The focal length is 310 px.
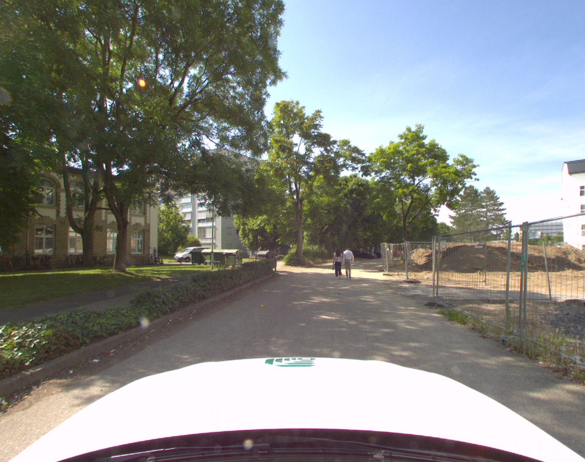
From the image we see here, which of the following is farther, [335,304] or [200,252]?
[200,252]

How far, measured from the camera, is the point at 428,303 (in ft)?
29.1

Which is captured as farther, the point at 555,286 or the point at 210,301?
the point at 555,286

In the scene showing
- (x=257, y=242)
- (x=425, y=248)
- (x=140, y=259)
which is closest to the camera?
(x=140, y=259)

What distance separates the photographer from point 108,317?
200 inches

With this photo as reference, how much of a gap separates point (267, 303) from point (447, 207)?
18570 millimetres

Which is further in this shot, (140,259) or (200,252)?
(140,259)

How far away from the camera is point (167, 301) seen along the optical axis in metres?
6.68

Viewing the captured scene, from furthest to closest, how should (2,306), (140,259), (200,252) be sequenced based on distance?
(140,259)
(200,252)
(2,306)

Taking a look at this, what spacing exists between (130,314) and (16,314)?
307 cm

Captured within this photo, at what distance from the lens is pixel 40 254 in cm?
2233

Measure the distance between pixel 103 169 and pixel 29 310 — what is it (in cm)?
608

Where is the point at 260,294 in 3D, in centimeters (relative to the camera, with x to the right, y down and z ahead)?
(-108, 210, 1027)

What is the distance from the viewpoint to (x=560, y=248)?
26.1 m

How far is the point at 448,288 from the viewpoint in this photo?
42.2 ft

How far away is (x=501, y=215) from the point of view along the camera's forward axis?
72127 millimetres

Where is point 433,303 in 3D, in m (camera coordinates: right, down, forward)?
(3.95, 2.02, 8.77)

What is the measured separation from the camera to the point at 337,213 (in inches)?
1223

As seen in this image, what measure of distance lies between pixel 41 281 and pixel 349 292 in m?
11.9

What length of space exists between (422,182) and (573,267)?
12.5 m

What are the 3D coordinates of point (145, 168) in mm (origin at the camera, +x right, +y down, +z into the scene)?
(-3924, -1621, 8212)

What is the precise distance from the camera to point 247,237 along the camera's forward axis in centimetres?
4336

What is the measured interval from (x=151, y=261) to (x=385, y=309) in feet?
86.0
